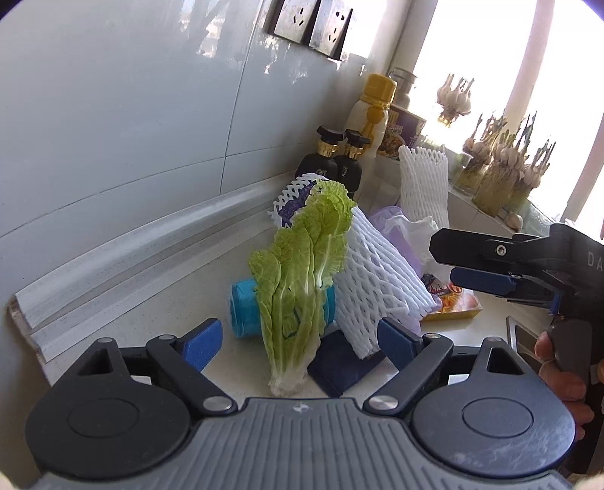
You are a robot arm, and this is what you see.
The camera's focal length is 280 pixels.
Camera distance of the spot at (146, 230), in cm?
22.7 cm
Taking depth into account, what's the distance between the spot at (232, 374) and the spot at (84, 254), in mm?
162 mm
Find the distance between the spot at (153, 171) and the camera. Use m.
0.206 m
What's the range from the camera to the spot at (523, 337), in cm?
35.7 cm
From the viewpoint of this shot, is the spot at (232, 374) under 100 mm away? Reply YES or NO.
NO
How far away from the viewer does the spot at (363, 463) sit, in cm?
3.9 cm
